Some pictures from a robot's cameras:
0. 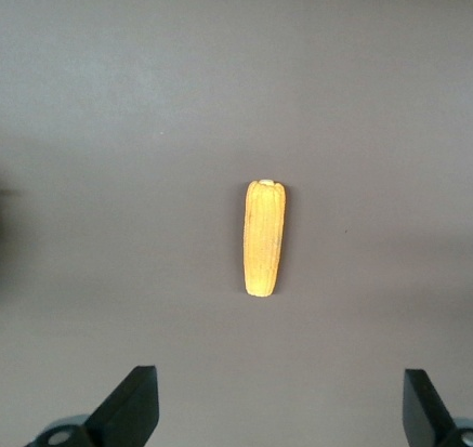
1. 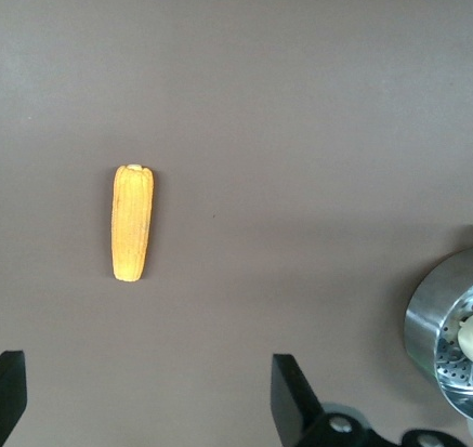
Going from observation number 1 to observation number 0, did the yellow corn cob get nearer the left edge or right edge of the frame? Right edge
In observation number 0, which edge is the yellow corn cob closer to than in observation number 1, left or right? Right
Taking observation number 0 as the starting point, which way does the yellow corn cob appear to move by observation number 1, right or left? Left
